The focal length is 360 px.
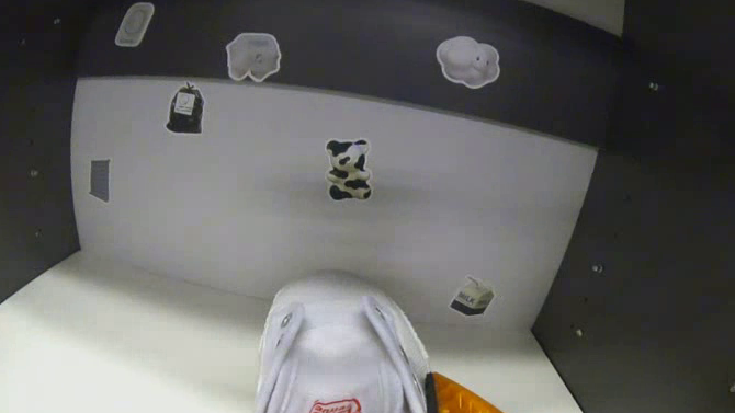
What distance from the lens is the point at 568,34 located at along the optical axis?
22.0cm

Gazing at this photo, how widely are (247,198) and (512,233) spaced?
22.5cm

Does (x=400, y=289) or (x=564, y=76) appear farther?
(x=400, y=289)

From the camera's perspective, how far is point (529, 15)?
218 mm

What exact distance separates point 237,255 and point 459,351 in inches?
8.61

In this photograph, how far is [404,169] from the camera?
0.266 metres

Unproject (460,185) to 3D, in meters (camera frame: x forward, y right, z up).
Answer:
(0.268, 0.072, 0.019)

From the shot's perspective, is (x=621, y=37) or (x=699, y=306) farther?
(x=621, y=37)

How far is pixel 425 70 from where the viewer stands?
0.785ft

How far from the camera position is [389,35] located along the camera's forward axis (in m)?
0.231

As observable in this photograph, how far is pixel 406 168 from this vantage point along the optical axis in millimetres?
265

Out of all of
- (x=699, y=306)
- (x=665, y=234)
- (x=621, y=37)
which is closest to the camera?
(x=699, y=306)

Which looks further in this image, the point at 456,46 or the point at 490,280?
the point at 490,280

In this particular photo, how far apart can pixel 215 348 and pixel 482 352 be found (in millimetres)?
228

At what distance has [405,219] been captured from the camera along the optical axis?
0.279m

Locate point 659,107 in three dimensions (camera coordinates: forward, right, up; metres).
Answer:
(0.174, 0.201, 0.081)

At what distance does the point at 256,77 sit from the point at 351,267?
0.632 ft

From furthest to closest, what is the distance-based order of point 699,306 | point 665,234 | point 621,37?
point 621,37
point 665,234
point 699,306

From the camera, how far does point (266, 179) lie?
0.272 m

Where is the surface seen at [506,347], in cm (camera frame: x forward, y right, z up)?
(28.8, 12.7, -15.3)

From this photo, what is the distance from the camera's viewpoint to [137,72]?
24.0 cm

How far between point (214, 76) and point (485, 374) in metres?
0.352

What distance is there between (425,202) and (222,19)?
0.238 m
